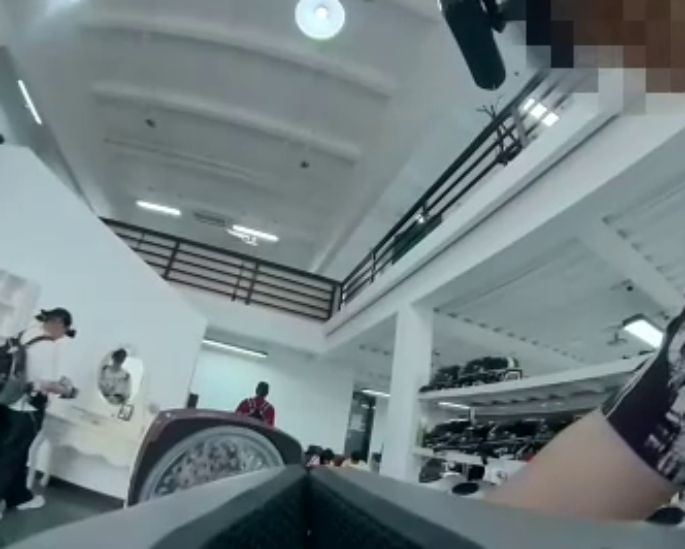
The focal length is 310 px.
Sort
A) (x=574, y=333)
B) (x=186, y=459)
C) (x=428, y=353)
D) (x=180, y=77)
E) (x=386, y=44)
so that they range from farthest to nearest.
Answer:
(x=180, y=77)
(x=386, y=44)
(x=574, y=333)
(x=428, y=353)
(x=186, y=459)

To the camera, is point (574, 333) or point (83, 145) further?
point (83, 145)

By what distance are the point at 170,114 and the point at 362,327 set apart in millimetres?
5615

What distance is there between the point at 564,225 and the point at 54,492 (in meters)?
4.423

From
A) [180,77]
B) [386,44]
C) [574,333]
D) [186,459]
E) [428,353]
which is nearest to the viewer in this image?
[186,459]

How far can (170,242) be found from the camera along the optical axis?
493.6 cm

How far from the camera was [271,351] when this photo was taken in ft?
18.215

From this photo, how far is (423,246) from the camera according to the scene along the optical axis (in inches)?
107.64

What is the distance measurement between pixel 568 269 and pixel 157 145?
7551mm

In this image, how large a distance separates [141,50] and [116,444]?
6177mm

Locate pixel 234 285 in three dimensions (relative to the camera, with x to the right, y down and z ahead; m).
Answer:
(-1.777, 0.166, 4.932)

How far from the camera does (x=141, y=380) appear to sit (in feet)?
8.278

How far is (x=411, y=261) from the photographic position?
2.872 metres

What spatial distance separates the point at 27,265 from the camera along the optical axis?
240.2cm

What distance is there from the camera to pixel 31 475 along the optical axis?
1.539 meters

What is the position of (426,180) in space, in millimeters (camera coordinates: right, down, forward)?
(1519, -1707, 5623)

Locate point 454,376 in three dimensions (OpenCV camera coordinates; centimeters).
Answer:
(82.5, 71.9, 214.5)

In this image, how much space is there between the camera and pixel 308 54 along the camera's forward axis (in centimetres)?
455.5

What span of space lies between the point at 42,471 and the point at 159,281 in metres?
2.286

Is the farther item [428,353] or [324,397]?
[324,397]

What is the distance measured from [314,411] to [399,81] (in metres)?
5.949

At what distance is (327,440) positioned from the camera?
530.6 centimetres

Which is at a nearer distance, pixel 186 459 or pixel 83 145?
pixel 186 459
